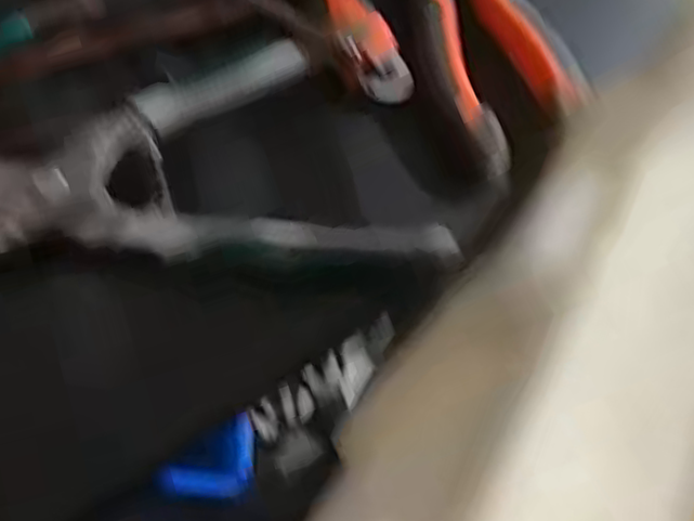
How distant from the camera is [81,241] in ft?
0.816

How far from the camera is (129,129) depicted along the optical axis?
0.261 metres

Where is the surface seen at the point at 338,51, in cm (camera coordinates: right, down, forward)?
(-0.5, -8.2, 28.9)

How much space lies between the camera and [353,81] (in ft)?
0.997

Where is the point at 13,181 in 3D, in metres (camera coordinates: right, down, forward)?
(-0.120, -0.028, 0.243)

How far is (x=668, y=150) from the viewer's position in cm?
13.9

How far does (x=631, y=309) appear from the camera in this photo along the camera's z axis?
0.123m

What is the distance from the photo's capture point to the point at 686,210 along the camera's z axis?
0.132 meters

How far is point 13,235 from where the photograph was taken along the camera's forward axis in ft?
0.785

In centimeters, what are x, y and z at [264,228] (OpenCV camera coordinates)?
(-3.1, -1.2, 26.1)

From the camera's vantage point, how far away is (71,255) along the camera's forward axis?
0.250 metres

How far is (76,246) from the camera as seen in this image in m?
0.248
